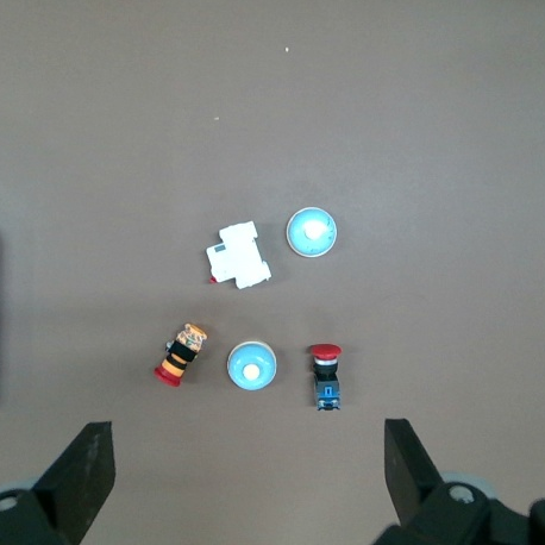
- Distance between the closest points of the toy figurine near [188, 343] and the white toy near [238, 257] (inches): 2.5
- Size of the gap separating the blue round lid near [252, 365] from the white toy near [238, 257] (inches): 2.8
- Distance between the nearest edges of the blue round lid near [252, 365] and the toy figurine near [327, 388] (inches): 1.8
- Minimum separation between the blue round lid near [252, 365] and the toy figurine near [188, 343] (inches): 1.4
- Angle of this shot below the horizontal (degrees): 86
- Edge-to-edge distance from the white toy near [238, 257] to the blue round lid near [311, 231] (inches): 1.4
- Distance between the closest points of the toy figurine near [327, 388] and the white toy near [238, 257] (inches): 4.2
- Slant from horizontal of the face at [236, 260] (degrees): 0
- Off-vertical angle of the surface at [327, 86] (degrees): 90
